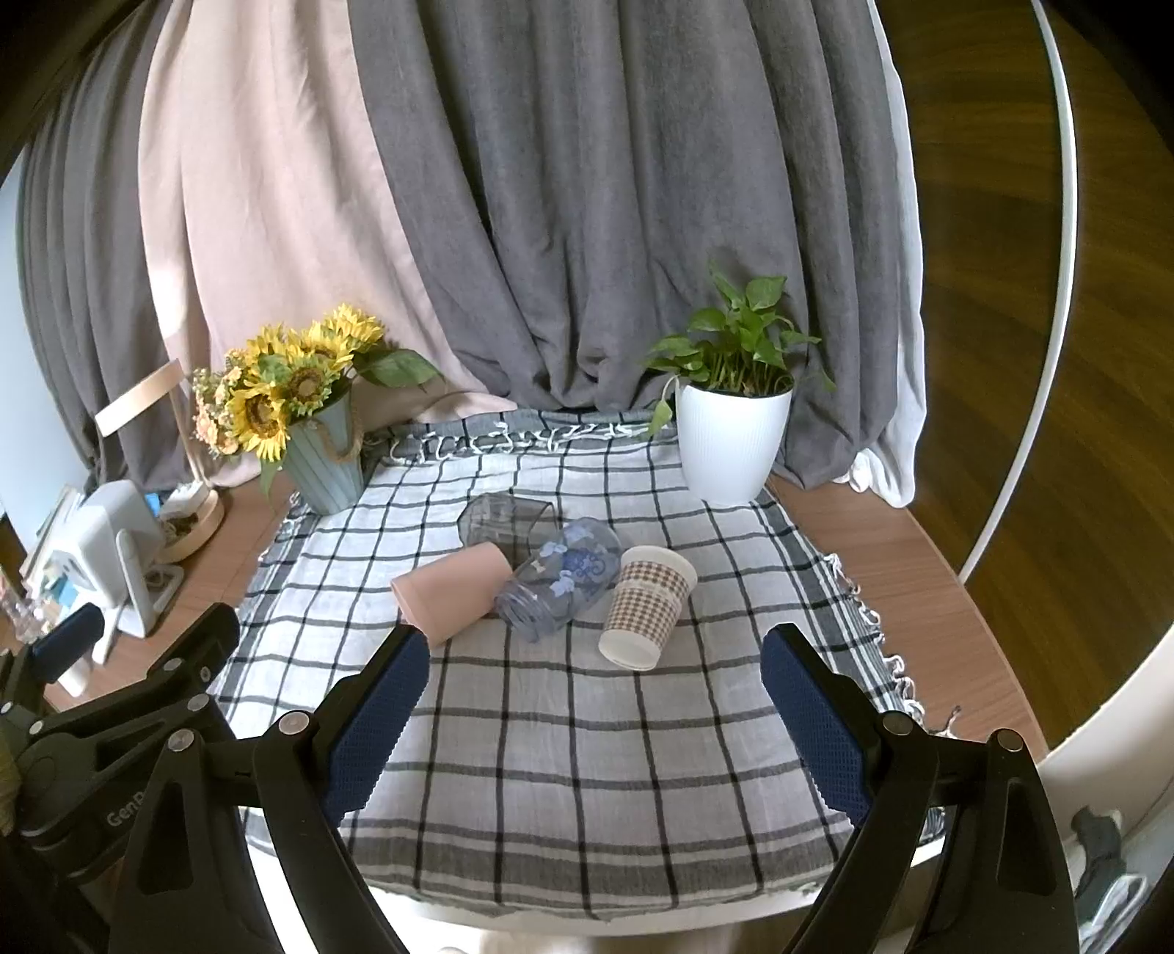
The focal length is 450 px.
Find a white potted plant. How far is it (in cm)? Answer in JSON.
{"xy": [731, 372], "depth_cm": 49.1}
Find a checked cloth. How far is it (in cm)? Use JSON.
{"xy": [556, 780], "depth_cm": 29.0}
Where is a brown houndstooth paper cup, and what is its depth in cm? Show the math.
Position in the image: (658, 577)
Endpoints: (613, 661), (669, 550)
Apparent size = sqrt((669 - 613)^2 + (661 - 550)^2) = 124 px
Physical size: about 10.6 cm
Depth = focal length * physical size / apparent size = 450 * 10.6 / 124 = 38.5 cm
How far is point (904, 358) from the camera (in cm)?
46.6
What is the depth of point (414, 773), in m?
0.29
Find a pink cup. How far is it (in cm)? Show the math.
Position in the image: (446, 594)
Endpoints: (440, 557), (473, 622)
Apparent size = sqrt((473 - 440)^2 + (622 - 557)^2) = 73 px
Physical size: about 6.6 cm
Depth = focal length * physical size / apparent size = 450 * 6.6 / 73 = 40.7 cm
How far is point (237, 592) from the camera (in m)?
0.45
